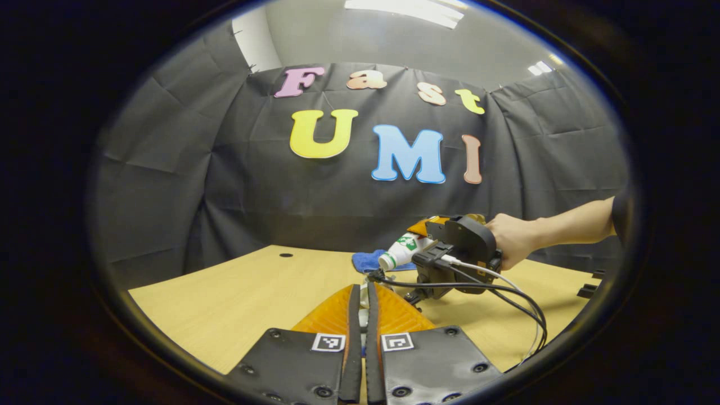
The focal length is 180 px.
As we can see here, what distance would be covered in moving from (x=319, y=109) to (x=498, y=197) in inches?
45.83

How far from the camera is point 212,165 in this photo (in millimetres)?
677

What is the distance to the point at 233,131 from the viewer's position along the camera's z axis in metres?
0.711

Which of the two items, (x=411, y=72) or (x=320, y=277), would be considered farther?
(x=411, y=72)

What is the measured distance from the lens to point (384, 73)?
898mm

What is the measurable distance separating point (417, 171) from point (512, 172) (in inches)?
27.60

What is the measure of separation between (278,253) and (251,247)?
0.232m

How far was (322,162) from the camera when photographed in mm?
816

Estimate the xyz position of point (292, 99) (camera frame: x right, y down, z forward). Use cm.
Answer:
(-41.3, -69.4, 81.2)

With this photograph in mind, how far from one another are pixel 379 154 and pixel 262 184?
0.589 meters

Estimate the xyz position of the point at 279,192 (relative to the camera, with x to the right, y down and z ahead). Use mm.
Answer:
(-400, -76, 791)

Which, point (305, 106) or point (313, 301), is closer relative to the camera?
point (313, 301)

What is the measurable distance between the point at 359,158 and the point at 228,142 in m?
0.726

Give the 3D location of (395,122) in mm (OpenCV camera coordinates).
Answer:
(164, -503, 856)

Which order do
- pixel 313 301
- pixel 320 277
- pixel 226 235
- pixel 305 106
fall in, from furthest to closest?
pixel 305 106 > pixel 226 235 > pixel 320 277 > pixel 313 301

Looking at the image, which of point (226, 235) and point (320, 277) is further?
point (226, 235)

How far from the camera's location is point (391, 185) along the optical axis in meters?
0.829

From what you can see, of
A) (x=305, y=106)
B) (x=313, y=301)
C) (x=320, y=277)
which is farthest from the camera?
(x=305, y=106)

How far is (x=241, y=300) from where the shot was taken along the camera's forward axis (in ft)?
0.888

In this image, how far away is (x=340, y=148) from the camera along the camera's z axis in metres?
0.820

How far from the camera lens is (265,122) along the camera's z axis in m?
0.771

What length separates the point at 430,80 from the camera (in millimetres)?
910

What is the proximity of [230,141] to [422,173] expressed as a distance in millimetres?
1019
